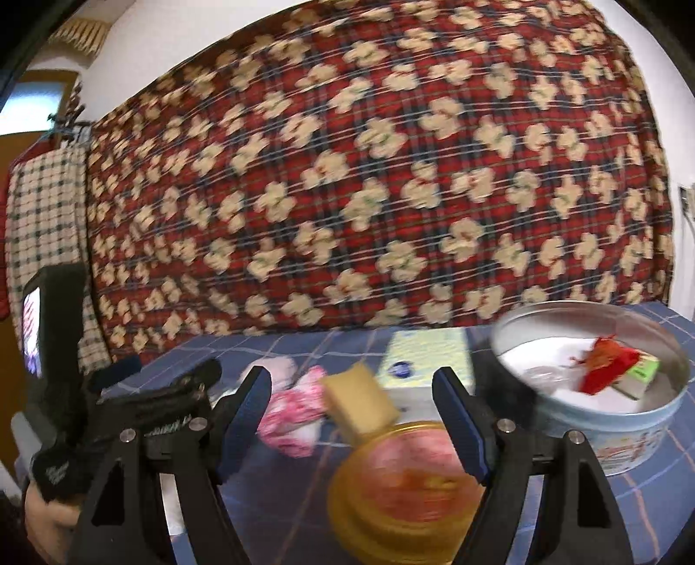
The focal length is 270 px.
Tell me if point (484,453) is nearer to the camera than 1 inch.
Nope.
Tell me the distance from the camera to point (473,324). I need it in inches.
Approx. 17.9 inches.
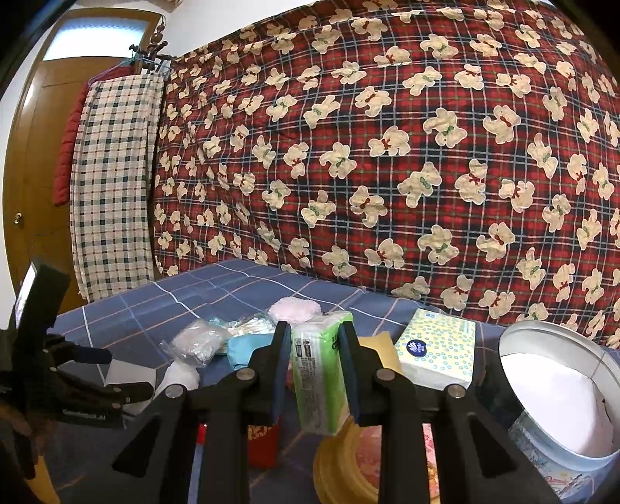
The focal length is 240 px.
Tell me if point (358,393) is nearer to the camera than 4.8 inches.
Yep.
Tell me the distance from the camera to point (202,230). I need it in inches.
Approx. 28.7 inches.
